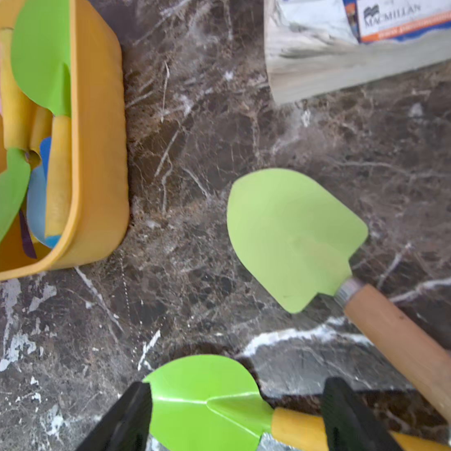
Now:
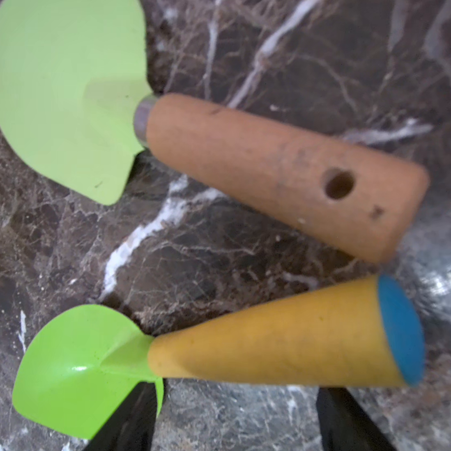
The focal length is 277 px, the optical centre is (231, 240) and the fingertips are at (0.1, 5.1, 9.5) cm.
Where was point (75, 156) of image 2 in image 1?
[276, 271]
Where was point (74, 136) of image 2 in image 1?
[281, 260]
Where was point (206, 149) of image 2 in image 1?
[393, 336]
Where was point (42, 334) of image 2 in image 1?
[182, 362]
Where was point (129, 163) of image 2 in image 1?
[312, 295]
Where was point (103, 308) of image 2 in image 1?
[241, 367]
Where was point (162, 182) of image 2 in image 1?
[324, 313]
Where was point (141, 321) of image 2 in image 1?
[261, 388]
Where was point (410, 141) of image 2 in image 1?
out of view
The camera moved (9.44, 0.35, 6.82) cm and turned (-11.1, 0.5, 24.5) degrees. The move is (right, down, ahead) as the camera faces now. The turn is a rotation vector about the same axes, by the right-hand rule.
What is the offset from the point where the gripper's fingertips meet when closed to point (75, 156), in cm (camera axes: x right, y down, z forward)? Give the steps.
Same point in image 1: (276, 271)
Lens distortion: small
Corrected for the turn = (276, 271) rotated by (11.1, -0.5, -24.5) degrees = (271, 198)
Shift in x = 271 - 75 = 196 px
Pixels from centre = 271 - 231 = 40 px
Depth = (focal length * move right - pixels from centre * move ahead) / shift = (277 * 9.44 - 40 * 6.82) / 196 = (2614.88 - 272.8) / 196 = 2342.08 / 196 = 11.9 cm
Right of the camera: about -6.7 cm
Down from the camera: about -3.4 cm
Offset = (right, down, depth) - fingertips = (-6.7, -3.4, 11.9) - (0.1, 5.1, 9.5) = (-6.8, -8.5, 2.4) cm
Would the fingertips close on that exact spot? no
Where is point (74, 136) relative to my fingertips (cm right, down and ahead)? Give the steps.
Same point in image 1: (281, 260)
Lens distortion: small
Corrected for the turn = (281, 260) rotated by (11.1, -0.5, -24.5) degrees = (272, 185)
Shift in x = 272 - 74 = 198 px
Pixels from centre = 272 - 231 = 41 px
Depth = (focal length * move right - pixels from centre * move ahead) / shift = (277 * 9.44 - 41 * 6.82) / 198 = (2614.88 - 279.62) / 198 = 2335.26 / 198 = 11.8 cm
Right of the camera: about -6.7 cm
Down from the camera: about -4.1 cm
Offset = (right, down, depth) - fingertips = (-6.7, -4.1, 11.8) - (0.1, 5.1, 9.5) = (-6.8, -9.2, 2.3) cm
Would the fingertips close on that exact spot? no
